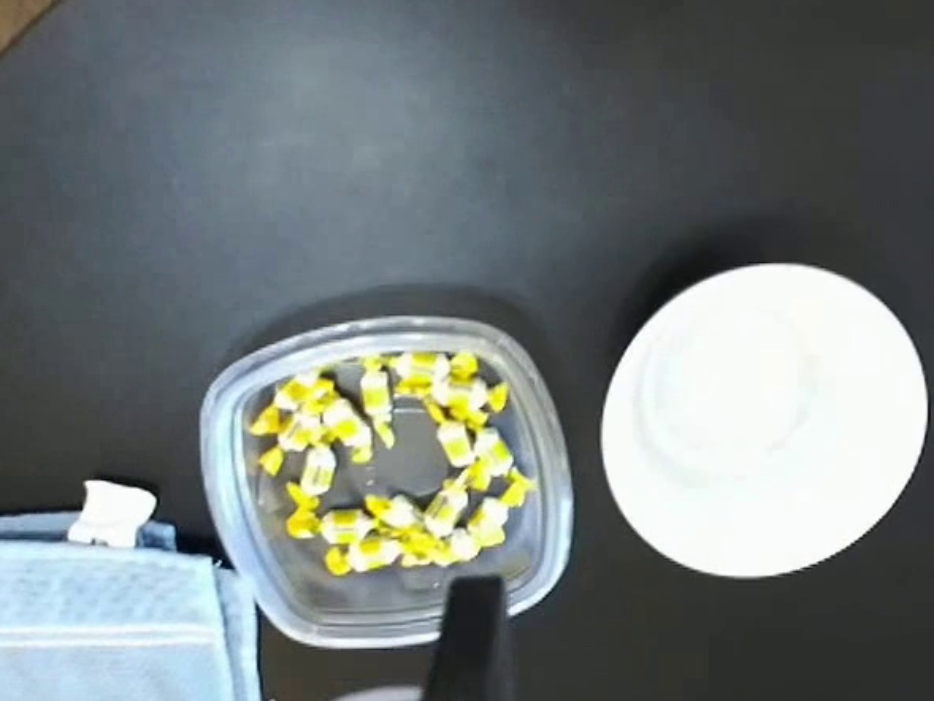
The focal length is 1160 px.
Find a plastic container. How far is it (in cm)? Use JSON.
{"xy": [363, 611], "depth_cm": 66.2}
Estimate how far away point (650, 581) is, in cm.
68.4
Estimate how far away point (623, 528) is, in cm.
66.7
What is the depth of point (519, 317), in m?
0.607
